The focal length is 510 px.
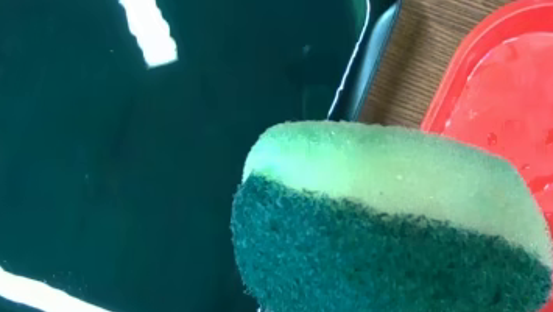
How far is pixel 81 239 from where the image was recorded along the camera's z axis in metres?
0.244

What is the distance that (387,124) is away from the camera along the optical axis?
226 mm

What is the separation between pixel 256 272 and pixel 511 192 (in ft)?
0.141

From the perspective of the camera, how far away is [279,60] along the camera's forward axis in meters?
0.223

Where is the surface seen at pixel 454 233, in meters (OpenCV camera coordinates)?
(0.026, 0.011, 0.070)

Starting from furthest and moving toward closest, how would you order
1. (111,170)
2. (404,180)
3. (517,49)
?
(111,170) > (517,49) > (404,180)

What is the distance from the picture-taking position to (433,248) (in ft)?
0.230

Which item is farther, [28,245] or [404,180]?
[28,245]

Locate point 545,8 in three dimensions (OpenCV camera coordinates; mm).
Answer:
(111, -61, 197)

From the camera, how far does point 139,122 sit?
234 mm

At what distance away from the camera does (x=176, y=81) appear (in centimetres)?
22.9

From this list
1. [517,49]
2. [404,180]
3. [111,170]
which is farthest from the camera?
[111,170]

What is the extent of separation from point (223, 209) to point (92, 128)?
6.6cm

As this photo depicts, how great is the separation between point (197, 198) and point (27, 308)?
9.6 cm

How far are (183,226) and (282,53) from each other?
90 mm

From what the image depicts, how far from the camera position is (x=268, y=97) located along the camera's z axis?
0.227m

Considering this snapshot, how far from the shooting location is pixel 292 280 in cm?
7.6

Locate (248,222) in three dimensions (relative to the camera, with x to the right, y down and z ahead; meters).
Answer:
(-0.004, 0.010, 0.079)

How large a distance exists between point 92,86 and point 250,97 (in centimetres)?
6.7

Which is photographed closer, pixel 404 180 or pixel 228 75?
pixel 404 180

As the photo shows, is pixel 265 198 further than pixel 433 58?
No

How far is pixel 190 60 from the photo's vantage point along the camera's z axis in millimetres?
227

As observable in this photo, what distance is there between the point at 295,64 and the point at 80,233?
0.124 meters
